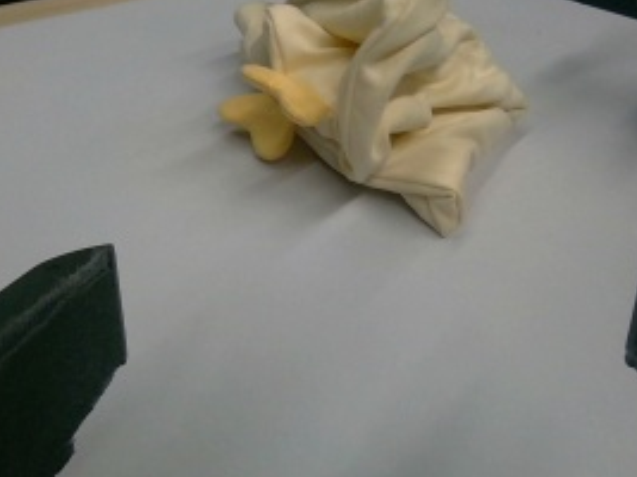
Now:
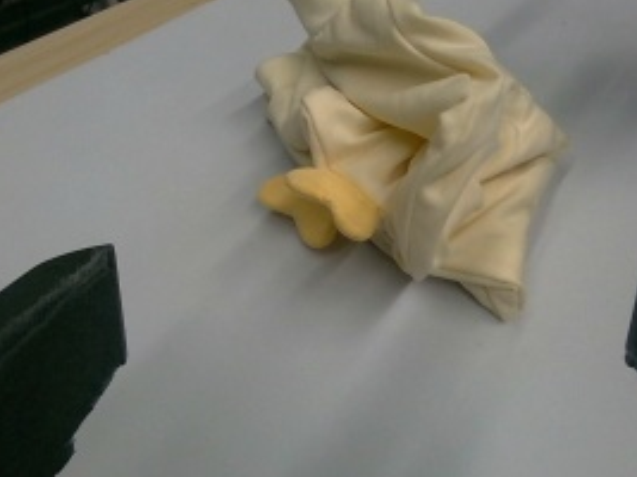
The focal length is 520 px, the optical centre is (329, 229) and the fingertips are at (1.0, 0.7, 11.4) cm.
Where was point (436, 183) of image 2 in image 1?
[377, 64]
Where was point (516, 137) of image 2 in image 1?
[470, 77]
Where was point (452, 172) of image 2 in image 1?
[393, 55]
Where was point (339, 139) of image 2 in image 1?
[298, 46]
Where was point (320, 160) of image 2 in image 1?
[278, 66]
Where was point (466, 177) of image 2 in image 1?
[407, 61]
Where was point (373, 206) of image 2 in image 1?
[322, 104]
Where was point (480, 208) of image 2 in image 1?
[426, 128]
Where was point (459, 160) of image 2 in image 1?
[400, 43]
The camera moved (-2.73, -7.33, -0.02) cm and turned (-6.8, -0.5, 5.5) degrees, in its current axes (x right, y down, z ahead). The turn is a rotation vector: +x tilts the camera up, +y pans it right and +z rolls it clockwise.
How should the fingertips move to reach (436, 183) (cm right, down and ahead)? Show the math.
Same point in image 1: (377, 64)
Lens distortion: small
With the camera's turn undone = (377, 64) rotated by (6.8, 0.5, -5.5) degrees = (364, -11)
Disparity in y = -11 − 183 = -194 px
Pixels from centre = -11 − 229 = -240 px
Depth = (focal length × move down − pixels from centre × move ahead) ÷ disparity = (520 × (-7.33) − (-240) × (-0.02)) ÷ (-194) = (-3811.6 − 4.8) ÷ (-194) = -3816.4 ÷ (-194) = 19.7 cm
Right of the camera = (x − centre x) × depth ÷ focal length = (436 − 329) × 19.7 ÷ 520 = 4.1 cm
Down from the camera = (y − centre y) × depth ÷ focal length = (183 − 229) × 19.7 ÷ 520 = -1.7 cm
Offset = (right, down, depth) − fingertips = (4.1, -1.7, 19.7) − (1.0, 0.7, 11.4) = (3.1, -2.4, 8.3) cm
Would closing now pinch that exact spot? no
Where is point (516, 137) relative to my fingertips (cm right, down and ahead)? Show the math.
Same point in image 1: (470, 77)
Lens distortion: small
With the camera's turn undone = (470, 77) rotated by (6.8, 0.5, -5.5) degrees = (462, -7)
Disparity in y = -7 − 137 = -144 px
Pixels from centre = -7 − 229 = -236 px
Depth = (focal length × move down − pixels from centre × move ahead) ÷ disparity = (520 × (-7.33) − (-236) × (-0.02)) ÷ (-144) = (-3811.6 − 4.72) ÷ (-144) = -3816.32 ÷ (-144) = 26.5 cm
Right of the camera = (x − centre x) × depth ÷ focal length = (516 − 329) × 26.5 ÷ 520 = 9.5 cm
Down from the camera = (y − centre y) × depth ÷ focal length = (137 − 229) × 26.5 ÷ 520 = -4.7 cm
Offset = (right, down, depth) − fingertips = (9.5, -4.7, 26.5) − (1.0, 0.7, 11.4) = (8.5, -5.4, 15.1) cm
Would closing now pinch that exact spot? no
